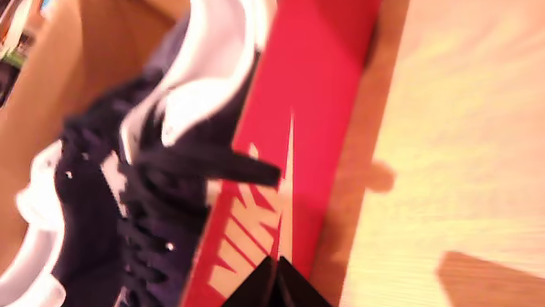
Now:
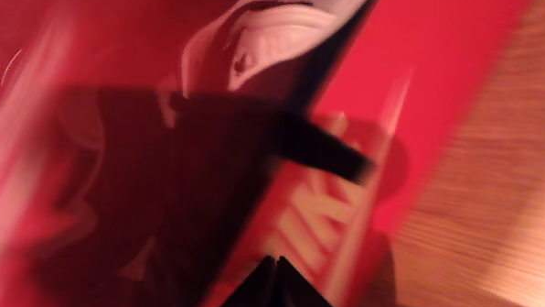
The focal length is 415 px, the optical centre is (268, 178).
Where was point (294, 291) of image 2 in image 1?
on the gripper
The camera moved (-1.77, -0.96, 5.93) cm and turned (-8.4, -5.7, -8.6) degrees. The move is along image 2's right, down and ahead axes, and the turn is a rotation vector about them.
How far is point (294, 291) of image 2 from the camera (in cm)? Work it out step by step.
In image 1: it moves with the camera, so can't triangulate
Depth ~ 10.4 cm
